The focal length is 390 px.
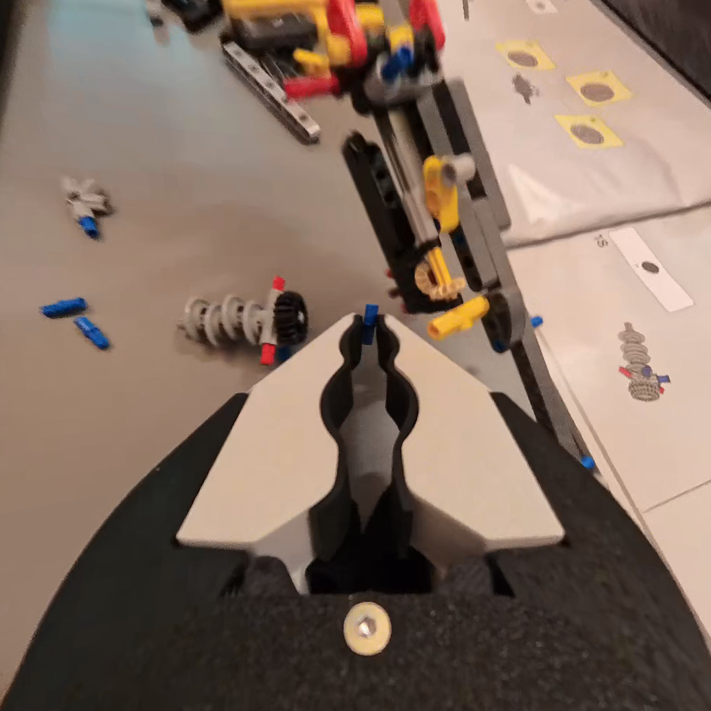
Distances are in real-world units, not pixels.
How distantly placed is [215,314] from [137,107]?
0.493ft

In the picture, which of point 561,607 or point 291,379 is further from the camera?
point 291,379

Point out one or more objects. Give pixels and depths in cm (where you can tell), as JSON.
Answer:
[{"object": "chassis", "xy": [433, 216], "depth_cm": 11.6}, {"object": "blue pin", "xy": [369, 321]}]

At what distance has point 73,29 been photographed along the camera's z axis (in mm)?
246

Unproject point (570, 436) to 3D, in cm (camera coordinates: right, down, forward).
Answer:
(7.8, 2.9, 13.7)

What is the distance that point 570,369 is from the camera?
0.174 metres

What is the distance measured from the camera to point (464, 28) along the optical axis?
0.276 metres

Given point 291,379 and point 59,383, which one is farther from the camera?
point 59,383

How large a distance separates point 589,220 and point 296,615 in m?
0.227

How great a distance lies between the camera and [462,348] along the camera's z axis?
179mm

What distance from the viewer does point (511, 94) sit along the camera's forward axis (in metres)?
0.239

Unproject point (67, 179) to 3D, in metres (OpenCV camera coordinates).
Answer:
(-0.134, -0.082, 0.191)

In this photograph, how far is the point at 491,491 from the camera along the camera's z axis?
0.230 feet

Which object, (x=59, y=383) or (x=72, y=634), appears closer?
(x=72, y=634)

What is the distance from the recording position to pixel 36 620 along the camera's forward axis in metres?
0.130

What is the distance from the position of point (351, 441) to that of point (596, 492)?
0.101 m

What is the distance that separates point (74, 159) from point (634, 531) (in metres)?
0.269

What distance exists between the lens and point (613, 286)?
0.193 meters
